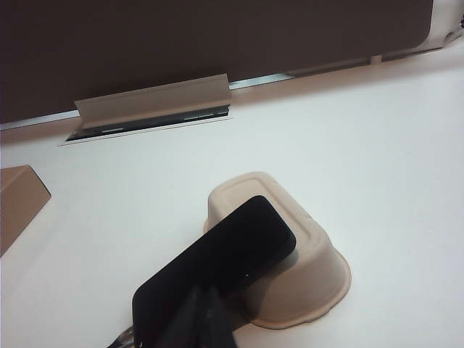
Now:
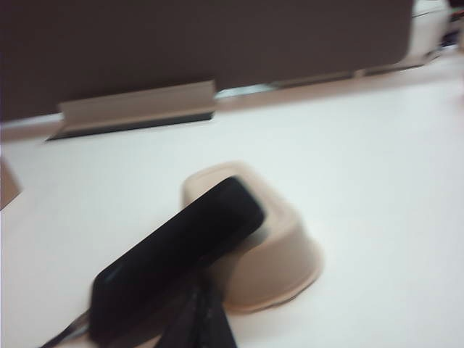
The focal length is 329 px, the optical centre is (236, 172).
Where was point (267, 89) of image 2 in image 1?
[282, 78]
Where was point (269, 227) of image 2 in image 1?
[298, 249]
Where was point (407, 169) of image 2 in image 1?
[431, 172]
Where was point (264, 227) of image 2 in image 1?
[294, 251]
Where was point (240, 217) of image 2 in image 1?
[272, 242]
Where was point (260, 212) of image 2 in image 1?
[292, 238]
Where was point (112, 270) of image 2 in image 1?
[150, 288]
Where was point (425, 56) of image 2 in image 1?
[446, 38]
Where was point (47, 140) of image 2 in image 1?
[66, 140]
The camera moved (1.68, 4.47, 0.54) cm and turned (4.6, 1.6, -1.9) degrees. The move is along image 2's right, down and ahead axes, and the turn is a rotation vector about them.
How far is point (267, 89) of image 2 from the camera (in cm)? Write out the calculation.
Match in image 1: (282, 78)
Lens distortion: small
Corrected for the turn = (282, 78) rotated by (-4.6, -1.6, 1.9) degrees = (274, 108)
Parallax in y = 108 − 89 = 19 px
Pixels from centre = 108 − 172 = -64 px
Depth = (focal length × move down − pixels from centre × move ahead) ÷ parallax = (329 × 4.47 − (-64) × 0.54) ÷ 19 = (1470.63 − (-34.56)) ÷ 19 = 1505.19 ÷ 19 = 79.2 cm
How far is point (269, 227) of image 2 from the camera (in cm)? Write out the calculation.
Match in image 1: (298, 249)
Lens distortion: small
Corrected for the turn = (298, 249) rotated by (-4.6, -1.6, 1.9) degrees = (287, 279)
Parallax in y = 279 − 227 = 52 px
Pixels from centre = 279 − 172 = 107 px
Depth = (focal length × move down − pixels from centre × move ahead) ÷ parallax = (329 × 4.47 − 107 × 0.54) ÷ 52 = (1470.63 − 57.78) ÷ 52 = 1412.85 ÷ 52 = 27.2 cm
